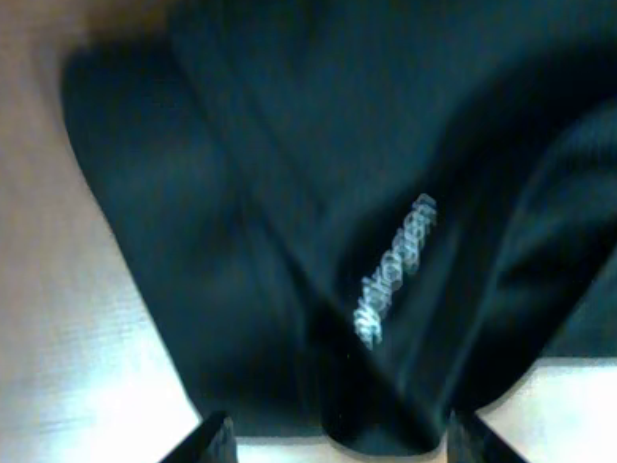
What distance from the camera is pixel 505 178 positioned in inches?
6.16

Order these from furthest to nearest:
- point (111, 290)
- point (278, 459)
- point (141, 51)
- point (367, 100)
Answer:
point (278, 459) → point (111, 290) → point (141, 51) → point (367, 100)

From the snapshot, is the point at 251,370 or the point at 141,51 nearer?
the point at 141,51

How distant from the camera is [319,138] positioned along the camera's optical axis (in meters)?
0.151

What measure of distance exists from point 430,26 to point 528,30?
0.096ft

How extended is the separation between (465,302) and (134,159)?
0.400 ft

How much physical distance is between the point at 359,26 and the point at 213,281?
11.4 cm

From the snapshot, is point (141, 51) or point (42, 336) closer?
point (141, 51)

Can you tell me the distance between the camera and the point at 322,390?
210 millimetres

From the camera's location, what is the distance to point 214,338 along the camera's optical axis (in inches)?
8.70

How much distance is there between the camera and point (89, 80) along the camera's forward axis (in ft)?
0.581

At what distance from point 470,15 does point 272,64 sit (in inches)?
2.20

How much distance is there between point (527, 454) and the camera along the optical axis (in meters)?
0.249

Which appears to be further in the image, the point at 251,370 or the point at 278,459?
the point at 278,459

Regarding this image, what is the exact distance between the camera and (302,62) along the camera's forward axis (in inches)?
5.60

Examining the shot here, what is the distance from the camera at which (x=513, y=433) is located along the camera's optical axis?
0.796ft

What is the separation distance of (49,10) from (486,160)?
5.83 inches

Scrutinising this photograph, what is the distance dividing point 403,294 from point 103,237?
12.0cm

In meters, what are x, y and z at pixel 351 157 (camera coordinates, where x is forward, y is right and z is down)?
(0.154, 0.013, -0.022)

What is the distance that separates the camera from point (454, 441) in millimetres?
85

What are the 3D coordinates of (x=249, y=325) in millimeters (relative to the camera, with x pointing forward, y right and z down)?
(214, -24, 39)

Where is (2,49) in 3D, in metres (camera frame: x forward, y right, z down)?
(0.181, -0.102, -0.060)

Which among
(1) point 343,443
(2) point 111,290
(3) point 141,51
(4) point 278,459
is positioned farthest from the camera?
(4) point 278,459
